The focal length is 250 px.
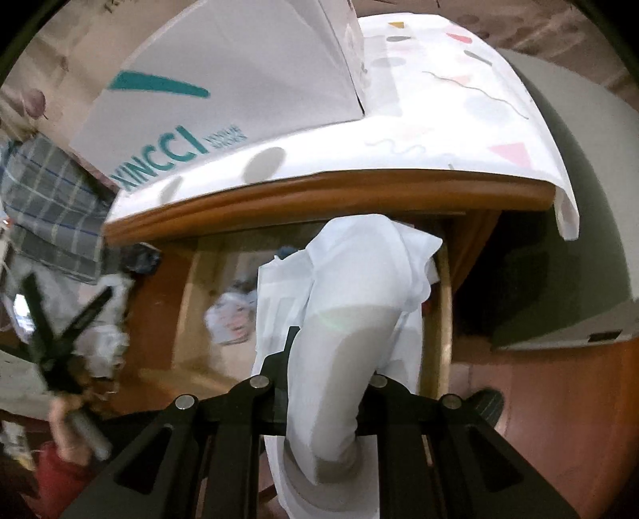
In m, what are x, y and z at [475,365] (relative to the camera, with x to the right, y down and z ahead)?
(0.327, 0.198, 0.412)

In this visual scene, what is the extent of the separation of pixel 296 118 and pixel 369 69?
0.305 ft

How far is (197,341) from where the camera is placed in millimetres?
354

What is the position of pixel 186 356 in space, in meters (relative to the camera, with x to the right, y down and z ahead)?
(-0.205, 0.133, 0.328)

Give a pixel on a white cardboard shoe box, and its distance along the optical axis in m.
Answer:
(224, 80), 0.106 m

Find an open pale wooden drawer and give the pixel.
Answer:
(437, 319)

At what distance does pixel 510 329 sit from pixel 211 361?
47.9 cm

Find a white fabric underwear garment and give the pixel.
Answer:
(352,288)

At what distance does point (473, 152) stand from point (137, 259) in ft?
3.735

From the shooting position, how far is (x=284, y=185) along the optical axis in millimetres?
129

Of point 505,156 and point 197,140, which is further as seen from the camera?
point 197,140

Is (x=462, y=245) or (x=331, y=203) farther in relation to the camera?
(x=462, y=245)

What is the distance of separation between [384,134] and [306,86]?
0.052 meters

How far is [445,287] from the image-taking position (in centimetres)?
21.5

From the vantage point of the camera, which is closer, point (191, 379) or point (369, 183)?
point (369, 183)

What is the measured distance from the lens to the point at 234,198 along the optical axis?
14.4cm

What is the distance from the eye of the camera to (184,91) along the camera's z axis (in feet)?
0.358

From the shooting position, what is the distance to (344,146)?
0.117 m

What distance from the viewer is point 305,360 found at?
0.080 meters

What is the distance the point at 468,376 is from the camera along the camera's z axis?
1.352ft

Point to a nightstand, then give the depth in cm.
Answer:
(328, 192), 12.5 cm
